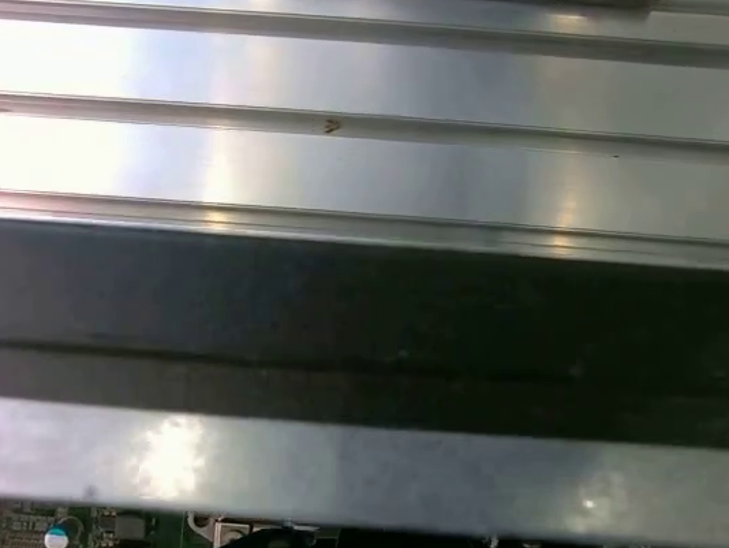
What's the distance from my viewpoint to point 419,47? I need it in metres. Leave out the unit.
0.220
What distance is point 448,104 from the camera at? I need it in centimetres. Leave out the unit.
21.8
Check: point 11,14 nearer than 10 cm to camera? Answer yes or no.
No.
